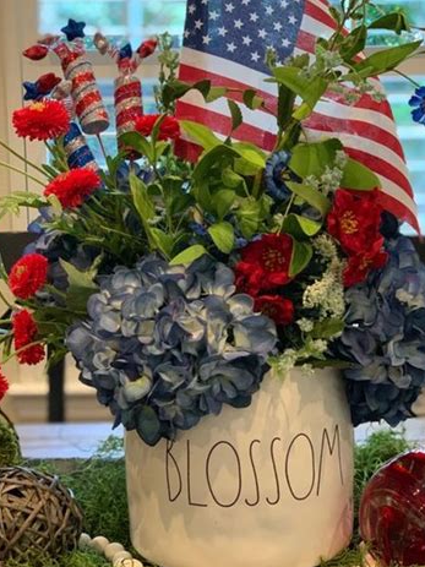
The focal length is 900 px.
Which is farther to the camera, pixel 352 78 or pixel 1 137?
pixel 1 137

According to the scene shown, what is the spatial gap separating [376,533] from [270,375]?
0.58 ft

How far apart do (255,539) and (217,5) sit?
0.48m

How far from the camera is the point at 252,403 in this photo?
30.1 inches

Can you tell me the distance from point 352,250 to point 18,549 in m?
0.38

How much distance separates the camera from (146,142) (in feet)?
2.55

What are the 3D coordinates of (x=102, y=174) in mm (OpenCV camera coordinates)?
(-99, -98, 816)

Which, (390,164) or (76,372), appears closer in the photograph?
(390,164)

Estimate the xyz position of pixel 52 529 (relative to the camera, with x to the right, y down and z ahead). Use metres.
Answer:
(-0.14, 0.22, 0.80)

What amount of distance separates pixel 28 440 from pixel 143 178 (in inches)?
27.6

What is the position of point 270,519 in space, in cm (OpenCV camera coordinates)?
(5, 21, 78)

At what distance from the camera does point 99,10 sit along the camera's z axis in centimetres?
267

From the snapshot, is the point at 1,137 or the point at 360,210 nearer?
the point at 360,210

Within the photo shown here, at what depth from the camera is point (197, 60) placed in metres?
0.82

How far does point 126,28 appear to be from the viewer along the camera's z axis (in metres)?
2.66

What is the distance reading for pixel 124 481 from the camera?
1021 millimetres

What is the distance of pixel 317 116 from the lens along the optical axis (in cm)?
79

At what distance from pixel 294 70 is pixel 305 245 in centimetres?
14

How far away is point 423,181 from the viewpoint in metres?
2.71

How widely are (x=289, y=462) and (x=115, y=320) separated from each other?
20 cm

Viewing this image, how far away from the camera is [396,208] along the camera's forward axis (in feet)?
2.63
